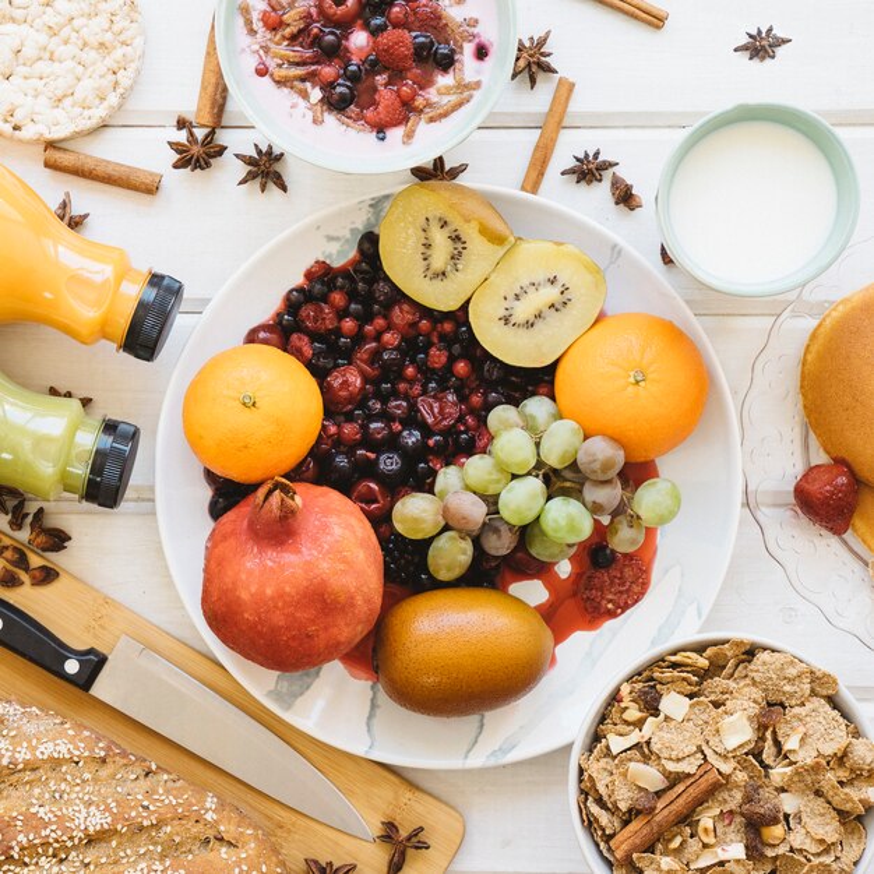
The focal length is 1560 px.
- How far off is the pomegranate at (292, 577) from whoever took this picture? (Unit: inches)
- about 25.8 in
- How far away does the mint green glass at (824, 147) sit from the point where this was shot? (Unit: inches)
- about 27.1 in
- distance from the surface at (757, 736) to the glass of milk at (758, 200)? (Unit: inches)
- about 9.2 in
- So how far away from us is the glass of milk at (758, 200) in this picture? (Unit: inches)
- about 27.2 in
- Between the pomegranate at (292, 577) and the fruit plate at (580, 652), how far is it? (Unit: inches)
- about 6.1 in
- How far does the surface at (503, 430) sit from the whole brown kiwi at (461, 651)? (Unit: inches)
- about 4.0 in
- Determine the distance from the mint green glass at (824, 147) to the surface at (236, 204). (Unit: inches)
- about 10.7 in
- More than 60 in between the camera and the surface at (757, 736)? Reply YES or NO.
- NO
